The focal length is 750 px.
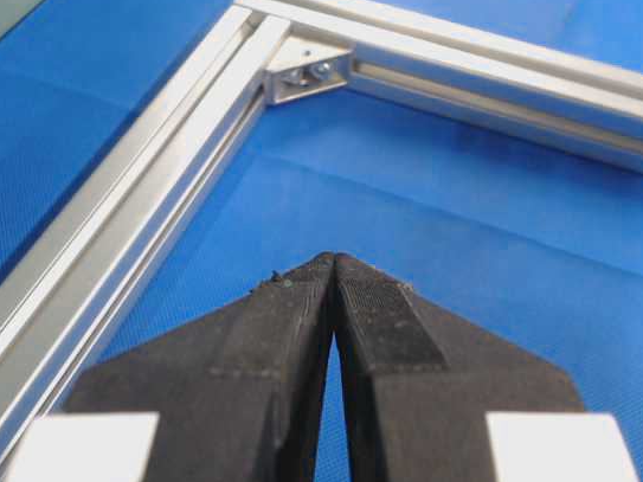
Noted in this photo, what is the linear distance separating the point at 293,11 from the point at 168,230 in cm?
12.3

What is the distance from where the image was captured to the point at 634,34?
373 millimetres

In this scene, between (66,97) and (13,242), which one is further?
(66,97)

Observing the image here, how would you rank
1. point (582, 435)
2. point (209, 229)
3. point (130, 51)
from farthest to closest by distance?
1. point (130, 51)
2. point (209, 229)
3. point (582, 435)

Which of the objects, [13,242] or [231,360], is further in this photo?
[13,242]

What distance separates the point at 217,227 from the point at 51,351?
0.081 m

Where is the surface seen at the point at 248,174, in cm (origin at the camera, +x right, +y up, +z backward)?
(-2.9, 2.6, -30.1)

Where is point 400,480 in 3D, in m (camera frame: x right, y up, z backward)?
(0.007, -0.020, -0.064)

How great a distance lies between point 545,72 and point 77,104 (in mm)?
198

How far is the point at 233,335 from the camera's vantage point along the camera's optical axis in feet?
0.305

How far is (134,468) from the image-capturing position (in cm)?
6.5

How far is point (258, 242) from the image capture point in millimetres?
279

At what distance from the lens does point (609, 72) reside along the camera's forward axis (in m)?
0.303

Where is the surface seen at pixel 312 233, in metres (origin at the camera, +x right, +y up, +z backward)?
(-0.004, 0.003, -0.283)

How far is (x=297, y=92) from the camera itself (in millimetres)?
327

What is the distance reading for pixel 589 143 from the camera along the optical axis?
30.5cm

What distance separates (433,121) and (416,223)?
0.197ft

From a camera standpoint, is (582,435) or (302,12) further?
(302,12)

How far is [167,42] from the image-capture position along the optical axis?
35.5 centimetres

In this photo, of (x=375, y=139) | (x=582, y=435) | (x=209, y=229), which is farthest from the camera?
(x=375, y=139)

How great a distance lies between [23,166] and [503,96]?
197mm

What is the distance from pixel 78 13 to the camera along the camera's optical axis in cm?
36.6

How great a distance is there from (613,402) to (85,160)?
21.6 cm
